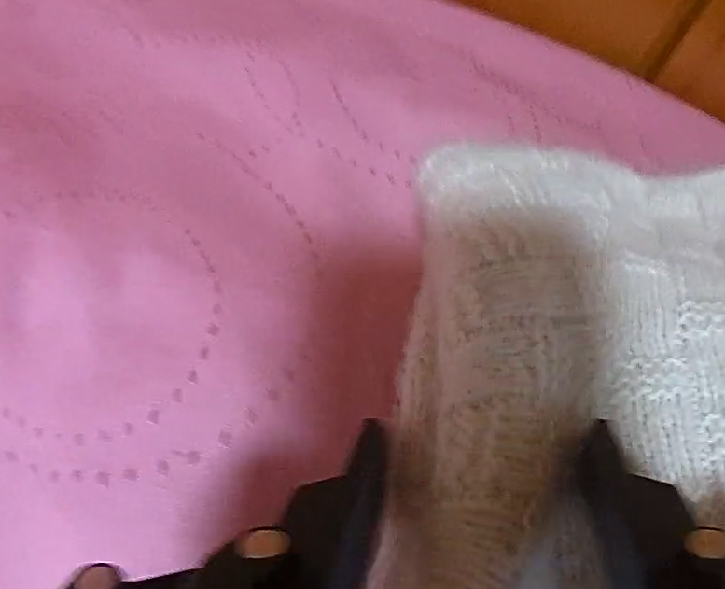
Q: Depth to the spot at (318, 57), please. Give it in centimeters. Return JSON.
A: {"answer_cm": 31.7}
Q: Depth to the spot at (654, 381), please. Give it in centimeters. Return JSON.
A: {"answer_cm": 12.2}
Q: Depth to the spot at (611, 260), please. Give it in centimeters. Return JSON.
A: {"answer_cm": 14.1}
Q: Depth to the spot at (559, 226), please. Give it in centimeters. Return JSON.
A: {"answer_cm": 14.6}
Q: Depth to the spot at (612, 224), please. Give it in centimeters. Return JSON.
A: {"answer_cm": 14.9}
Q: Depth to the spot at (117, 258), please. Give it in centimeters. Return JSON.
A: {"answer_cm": 21.3}
